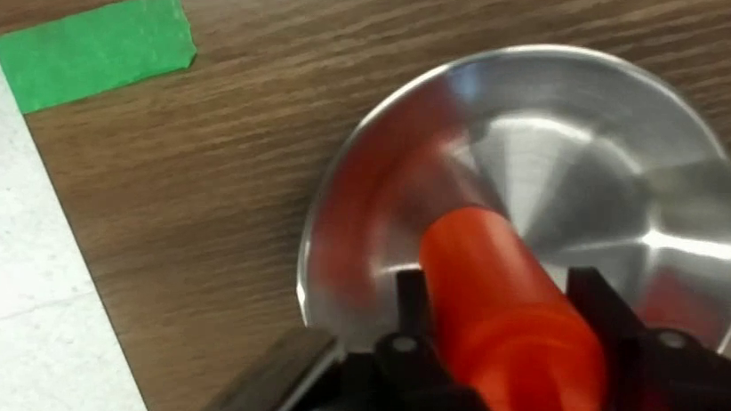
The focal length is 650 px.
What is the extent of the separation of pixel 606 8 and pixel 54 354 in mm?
1019

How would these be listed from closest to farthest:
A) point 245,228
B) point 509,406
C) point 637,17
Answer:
point 509,406, point 637,17, point 245,228

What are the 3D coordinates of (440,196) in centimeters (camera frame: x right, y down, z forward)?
(2.4, -0.3, 21.0)

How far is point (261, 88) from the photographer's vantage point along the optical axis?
0.692 feet

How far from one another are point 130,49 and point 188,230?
0.198 ft

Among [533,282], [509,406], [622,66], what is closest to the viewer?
[509,406]

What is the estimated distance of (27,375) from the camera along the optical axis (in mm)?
1018

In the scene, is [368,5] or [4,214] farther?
[4,214]

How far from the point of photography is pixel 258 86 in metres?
0.211

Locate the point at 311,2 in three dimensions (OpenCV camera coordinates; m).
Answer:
(-0.016, -0.062, 0.204)

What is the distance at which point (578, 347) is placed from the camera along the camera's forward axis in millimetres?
129

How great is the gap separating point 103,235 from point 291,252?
0.063 m

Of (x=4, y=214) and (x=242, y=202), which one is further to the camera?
(x=4, y=214)

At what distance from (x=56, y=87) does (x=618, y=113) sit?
173 mm

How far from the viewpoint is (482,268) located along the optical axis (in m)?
0.157

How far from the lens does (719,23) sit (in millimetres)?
201

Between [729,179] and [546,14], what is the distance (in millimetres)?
73

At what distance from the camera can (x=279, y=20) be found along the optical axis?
20.5 centimetres

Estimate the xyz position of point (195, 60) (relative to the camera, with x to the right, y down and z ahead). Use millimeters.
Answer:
(-53, -45, 209)

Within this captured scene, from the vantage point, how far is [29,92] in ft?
0.699

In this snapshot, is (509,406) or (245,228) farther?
(245,228)

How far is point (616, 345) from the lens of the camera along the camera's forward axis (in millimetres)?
127

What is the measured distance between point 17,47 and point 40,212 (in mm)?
827
